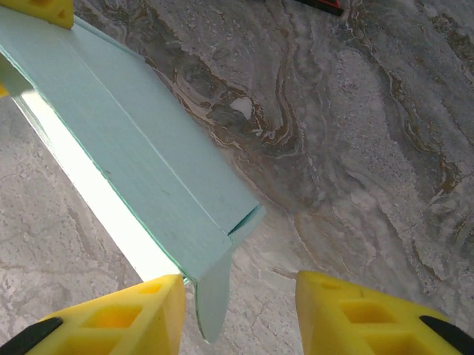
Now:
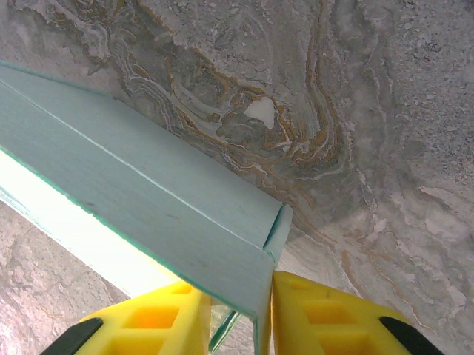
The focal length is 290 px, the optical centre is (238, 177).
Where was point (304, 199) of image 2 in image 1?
[268, 171]
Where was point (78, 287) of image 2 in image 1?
[48, 236]
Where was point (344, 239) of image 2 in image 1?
[296, 204]
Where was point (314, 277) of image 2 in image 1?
[273, 232]
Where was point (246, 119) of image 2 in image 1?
[231, 110]
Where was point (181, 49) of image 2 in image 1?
[186, 54]
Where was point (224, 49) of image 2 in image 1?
[220, 61]
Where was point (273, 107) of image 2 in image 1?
[251, 105]
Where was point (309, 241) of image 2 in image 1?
[270, 203]
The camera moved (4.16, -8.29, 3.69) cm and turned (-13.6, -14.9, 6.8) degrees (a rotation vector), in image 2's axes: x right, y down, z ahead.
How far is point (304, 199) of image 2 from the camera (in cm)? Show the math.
Match in image 1: (268, 171)
Lens distortion: small
Corrected for the turn = (268, 171) rotated by (13.6, 14.9, -6.8) degrees = (346, 89)
Disparity in y = 89 - 199 = -110 px
Pixels from centre = 89 - 177 = -88 px
Depth = (focal length * move down - pixels from centre * move ahead) / disparity = (290 * (-8.29) - (-88) * 3.69) / (-110) = (-2404.1 - (-324.72)) / (-110) = -2079.38 / (-110) = 18.9 cm
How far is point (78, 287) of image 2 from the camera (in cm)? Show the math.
Match in image 1: (48, 236)
Lens distortion: small
Corrected for the turn = (48, 236) rotated by (13.6, 14.9, -6.8) degrees = (148, 178)
Disparity in y = 178 - 287 = -109 px
Pixels from centre = 178 - 177 = 1 px
Depth = (focal length * move down - pixels from centre * move ahead) / disparity = (290 * (-8.29) - 1 * 3.69) / (-109) = (-2404.1 - 3.69) / (-109) = -2407.79 / (-109) = 22.1 cm
